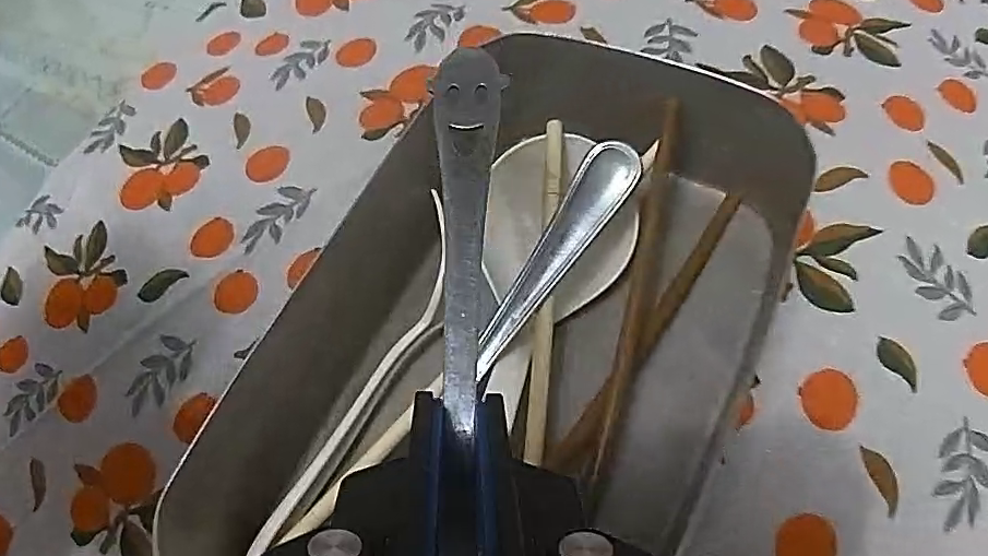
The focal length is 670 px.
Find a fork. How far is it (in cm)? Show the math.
Pixel: (571, 225)
Opposite edges: (506, 351), (626, 145)
Size in the image = sqrt((626 - 506)**2 + (351 - 145)**2) = 238 px
True size ~ 7.4 cm
Distance = focal length * true size / size in the image = 670 * 7.4 / 238 = 20.8 cm
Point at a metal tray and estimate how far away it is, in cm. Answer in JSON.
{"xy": [784, 160], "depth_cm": 19.6}
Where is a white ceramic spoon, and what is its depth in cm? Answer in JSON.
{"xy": [527, 181], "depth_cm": 22.4}
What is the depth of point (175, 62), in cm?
35.2
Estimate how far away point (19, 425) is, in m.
0.24
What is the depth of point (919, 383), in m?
0.18
